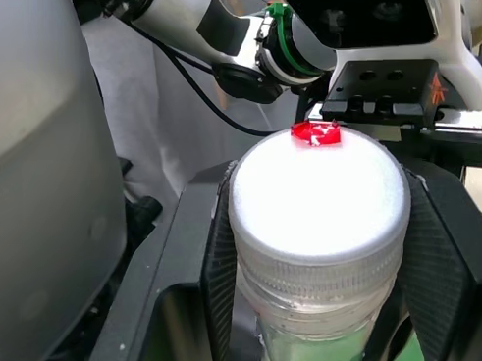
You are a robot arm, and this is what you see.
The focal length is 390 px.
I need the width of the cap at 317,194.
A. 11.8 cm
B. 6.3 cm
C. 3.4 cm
C.
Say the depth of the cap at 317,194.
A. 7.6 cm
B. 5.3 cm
A.
